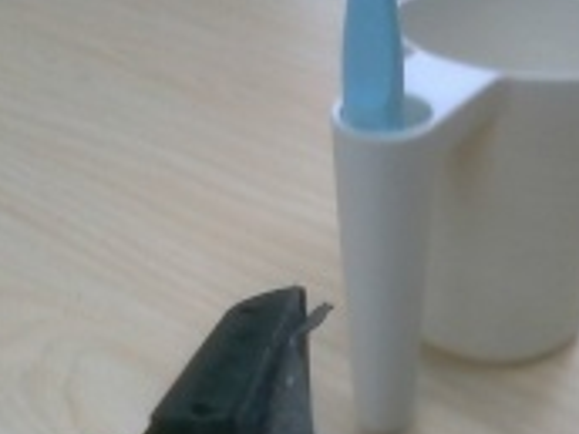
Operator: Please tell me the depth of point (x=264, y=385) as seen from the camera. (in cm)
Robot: About 7.8 centimeters.
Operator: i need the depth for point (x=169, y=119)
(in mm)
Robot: It's 379 millimeters away.
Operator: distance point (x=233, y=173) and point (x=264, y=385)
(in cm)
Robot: Estimated: 25.9 centimeters.
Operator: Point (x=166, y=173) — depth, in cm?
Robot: Approximately 33.7 centimeters.
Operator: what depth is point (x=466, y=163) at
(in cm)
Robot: The depth is 18.9 centimeters.
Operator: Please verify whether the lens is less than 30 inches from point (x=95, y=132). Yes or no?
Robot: Yes
